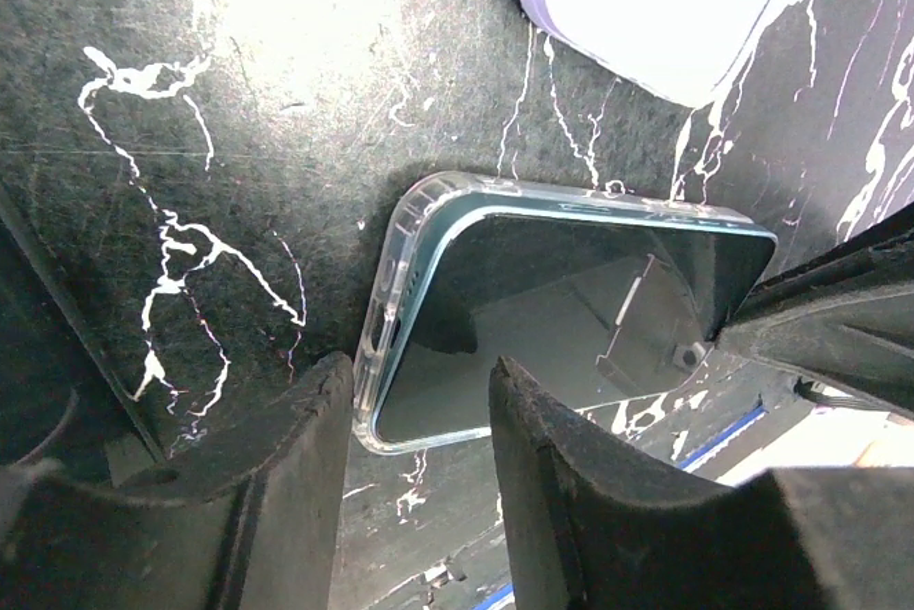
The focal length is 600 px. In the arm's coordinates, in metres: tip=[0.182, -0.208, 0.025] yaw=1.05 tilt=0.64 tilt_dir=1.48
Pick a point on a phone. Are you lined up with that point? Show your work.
Phone: at (544, 327)
Spot straight below the gripper: (418, 361)
Error right in the image ≈ 0.038 m
Error up in the image ≈ -0.002 m
Image right, in the arm's axes = (cos(yaw), sin(yaw)) = (cos(1.05), sin(1.05)) = (0.498, 0.867)
Image up, in the arm's axes = (-sin(yaw), cos(yaw)) = (-0.867, 0.498)
Move = error right × image right + error up × image up = 0.038 × (0.498, 0.867) + (-0.002) × (-0.867, 0.498) = (0.021, 0.032) m
Target = tip + move = (0.182, -0.208) + (0.021, 0.032) = (0.203, -0.176) m
Distance to move = √(0.021² + 0.032²) = 0.038 m
Lined up (within 0.02 m)? 0.038 ≥ 0.02, so no
